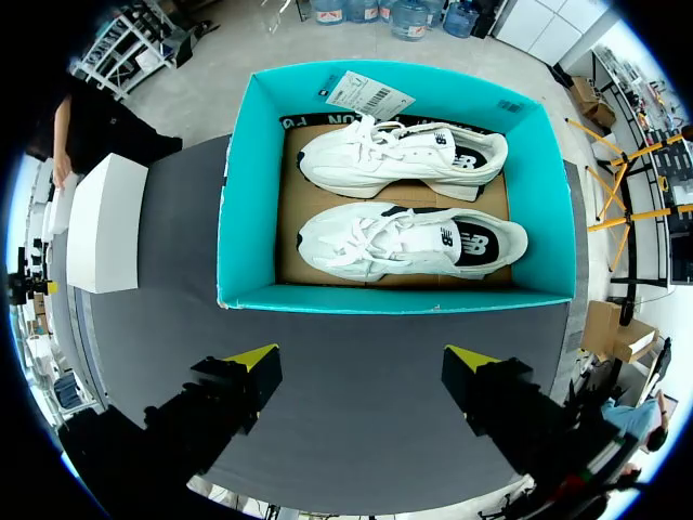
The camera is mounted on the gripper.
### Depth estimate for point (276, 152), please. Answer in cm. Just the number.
30.5

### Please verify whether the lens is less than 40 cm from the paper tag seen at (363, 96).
Yep

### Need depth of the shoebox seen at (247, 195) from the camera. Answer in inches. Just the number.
9.2

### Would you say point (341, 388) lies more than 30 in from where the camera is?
Nope

